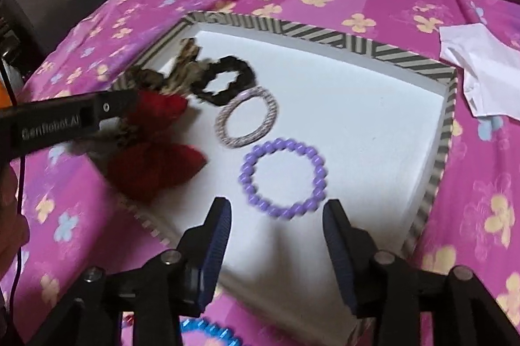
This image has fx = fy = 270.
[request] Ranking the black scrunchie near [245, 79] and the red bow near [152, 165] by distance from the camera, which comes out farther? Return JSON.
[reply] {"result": "black scrunchie"}
